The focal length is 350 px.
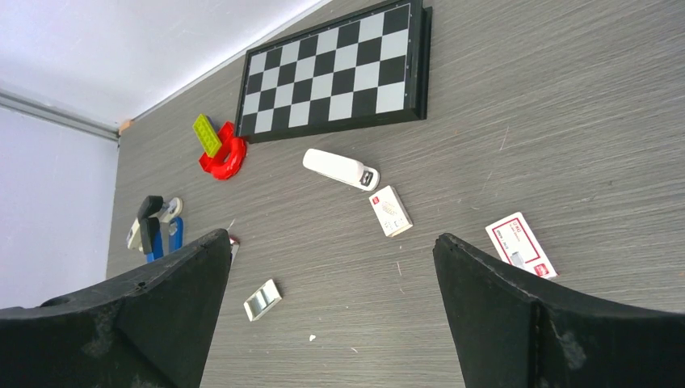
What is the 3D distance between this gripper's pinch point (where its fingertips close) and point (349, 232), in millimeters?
313

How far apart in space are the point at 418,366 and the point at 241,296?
0.29m

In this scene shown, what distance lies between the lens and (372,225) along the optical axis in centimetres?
44.3

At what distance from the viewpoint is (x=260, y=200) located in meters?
0.56

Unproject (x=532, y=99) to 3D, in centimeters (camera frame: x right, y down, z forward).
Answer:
(20.6, -10.4, 36.7)

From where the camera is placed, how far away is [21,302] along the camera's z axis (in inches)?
28.41

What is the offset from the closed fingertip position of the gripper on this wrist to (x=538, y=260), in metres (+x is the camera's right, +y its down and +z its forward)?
(0.188, 0.040, 0.171)

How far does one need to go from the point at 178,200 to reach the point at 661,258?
700 millimetres

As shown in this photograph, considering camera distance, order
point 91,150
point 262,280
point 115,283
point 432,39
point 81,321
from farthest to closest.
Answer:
point 91,150 > point 262,280 > point 432,39 > point 115,283 > point 81,321

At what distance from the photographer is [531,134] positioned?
0.36m

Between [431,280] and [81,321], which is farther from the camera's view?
[431,280]

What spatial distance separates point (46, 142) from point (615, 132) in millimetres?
1070

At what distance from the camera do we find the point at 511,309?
85 millimetres

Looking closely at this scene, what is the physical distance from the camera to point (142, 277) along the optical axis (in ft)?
0.30

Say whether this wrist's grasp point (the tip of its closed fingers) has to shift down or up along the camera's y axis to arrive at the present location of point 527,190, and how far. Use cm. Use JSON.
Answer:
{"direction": "up", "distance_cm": 2.6}

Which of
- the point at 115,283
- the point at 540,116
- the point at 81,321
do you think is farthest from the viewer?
the point at 540,116

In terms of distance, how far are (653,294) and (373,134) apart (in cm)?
32.6

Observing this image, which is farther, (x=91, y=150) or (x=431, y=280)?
(x=91, y=150)

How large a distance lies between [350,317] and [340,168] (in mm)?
184

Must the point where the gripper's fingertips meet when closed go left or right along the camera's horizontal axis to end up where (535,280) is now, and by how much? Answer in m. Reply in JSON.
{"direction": "right", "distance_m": 0.056}

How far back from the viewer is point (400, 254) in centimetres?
41.5

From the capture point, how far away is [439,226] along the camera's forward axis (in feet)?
1.30

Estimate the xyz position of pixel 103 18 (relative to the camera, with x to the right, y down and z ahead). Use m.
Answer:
(-0.403, -0.308, 0.594)

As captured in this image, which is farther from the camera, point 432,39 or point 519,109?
point 432,39

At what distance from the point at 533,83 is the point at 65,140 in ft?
3.28

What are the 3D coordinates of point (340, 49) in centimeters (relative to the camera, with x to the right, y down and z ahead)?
(0.3, -20.6, 48.3)

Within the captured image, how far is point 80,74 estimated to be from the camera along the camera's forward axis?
72.6cm
